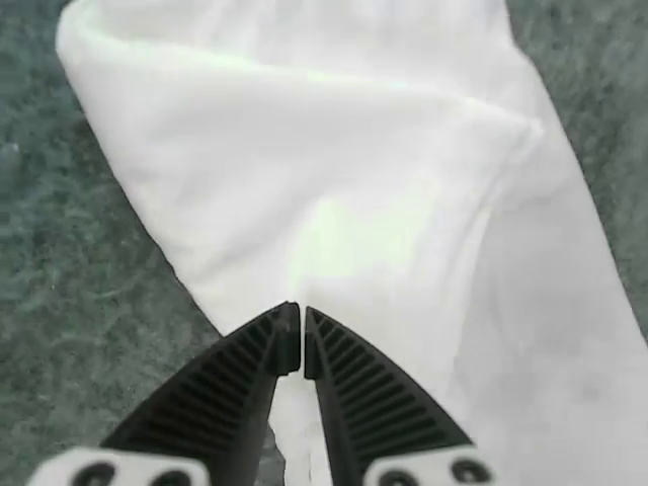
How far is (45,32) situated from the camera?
125 millimetres

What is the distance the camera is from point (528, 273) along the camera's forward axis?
5.90 inches

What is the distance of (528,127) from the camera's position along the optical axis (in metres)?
0.133

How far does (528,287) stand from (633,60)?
76 mm

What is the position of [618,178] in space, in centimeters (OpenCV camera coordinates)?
(9.2, -2.1, 14.9)

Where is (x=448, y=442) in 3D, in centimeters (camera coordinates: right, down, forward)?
(2.1, 3.6, 8.3)

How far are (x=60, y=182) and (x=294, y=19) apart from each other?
84 mm

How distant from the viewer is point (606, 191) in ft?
0.492

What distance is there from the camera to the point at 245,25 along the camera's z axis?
0.402ft

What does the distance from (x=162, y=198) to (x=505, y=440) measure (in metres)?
0.146

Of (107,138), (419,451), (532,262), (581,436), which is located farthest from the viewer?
(581,436)

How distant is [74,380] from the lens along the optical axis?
0.161 meters

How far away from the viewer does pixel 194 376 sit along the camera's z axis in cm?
9.7

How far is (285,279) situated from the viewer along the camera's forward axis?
0.469ft

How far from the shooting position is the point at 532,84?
13.4cm

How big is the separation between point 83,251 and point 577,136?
0.160 m

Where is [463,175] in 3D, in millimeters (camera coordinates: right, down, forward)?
(39, -20, 138)

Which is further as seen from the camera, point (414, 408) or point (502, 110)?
point (502, 110)

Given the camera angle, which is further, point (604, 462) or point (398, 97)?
point (604, 462)

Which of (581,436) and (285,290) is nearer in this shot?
(285,290)

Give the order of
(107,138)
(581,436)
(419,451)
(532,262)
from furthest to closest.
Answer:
(581,436)
(532,262)
(107,138)
(419,451)

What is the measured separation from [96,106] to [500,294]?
0.440 feet

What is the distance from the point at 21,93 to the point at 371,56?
100mm
